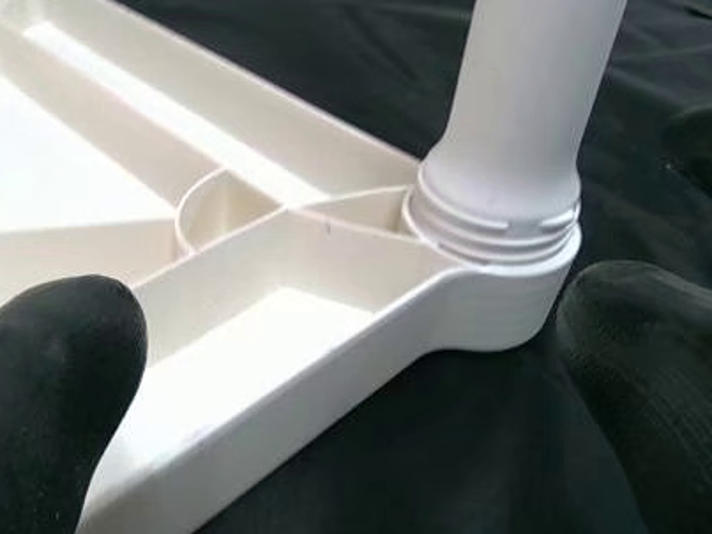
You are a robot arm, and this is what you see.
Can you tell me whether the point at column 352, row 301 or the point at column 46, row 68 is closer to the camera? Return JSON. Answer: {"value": "point at column 352, row 301"}
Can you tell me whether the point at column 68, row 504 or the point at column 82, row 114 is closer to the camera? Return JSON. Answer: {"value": "point at column 68, row 504"}
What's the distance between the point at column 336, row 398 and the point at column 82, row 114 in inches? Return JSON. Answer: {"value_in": 6.2}
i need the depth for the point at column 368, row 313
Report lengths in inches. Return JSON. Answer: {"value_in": 7.6}
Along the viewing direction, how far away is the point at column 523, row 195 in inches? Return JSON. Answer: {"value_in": 7.4}
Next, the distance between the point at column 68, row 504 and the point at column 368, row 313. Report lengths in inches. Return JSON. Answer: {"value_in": 5.0}
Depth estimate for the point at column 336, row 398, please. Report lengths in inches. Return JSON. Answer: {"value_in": 6.6}
